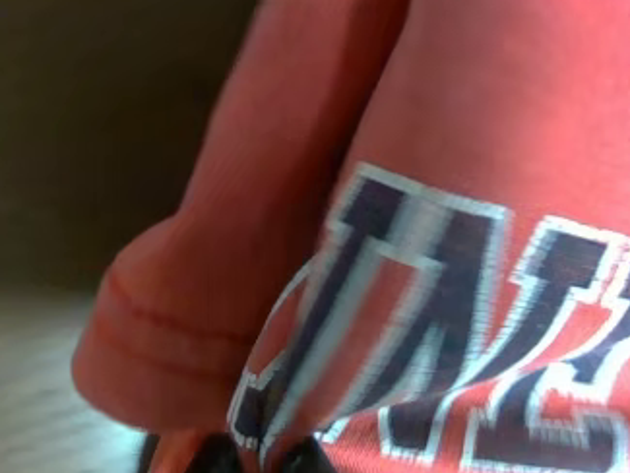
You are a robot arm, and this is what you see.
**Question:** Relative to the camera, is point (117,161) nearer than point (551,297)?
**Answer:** Yes.

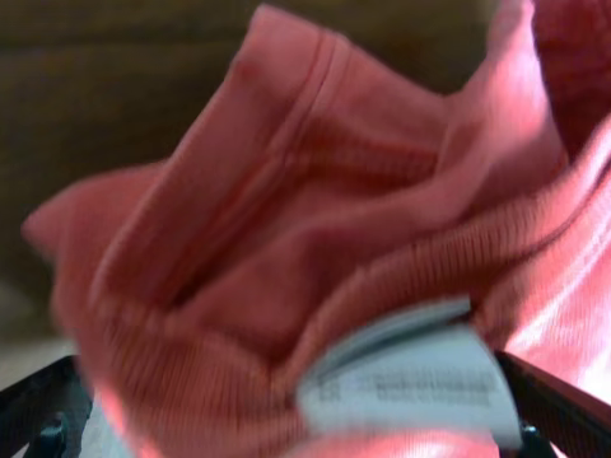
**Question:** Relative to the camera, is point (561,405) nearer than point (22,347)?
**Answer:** Yes.

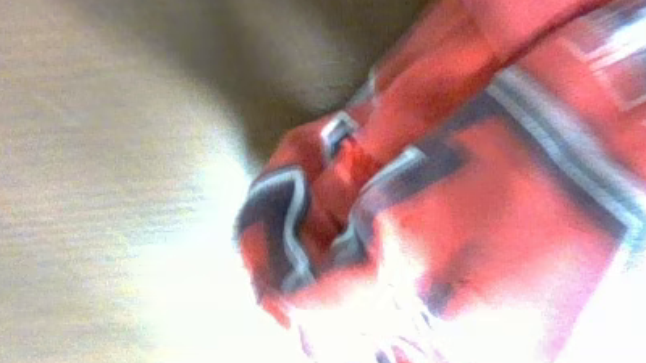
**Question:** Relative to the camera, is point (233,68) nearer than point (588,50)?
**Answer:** No.

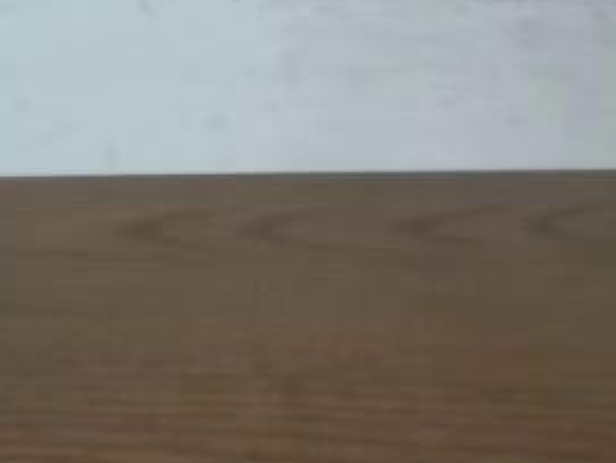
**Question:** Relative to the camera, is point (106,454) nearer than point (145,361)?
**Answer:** Yes.

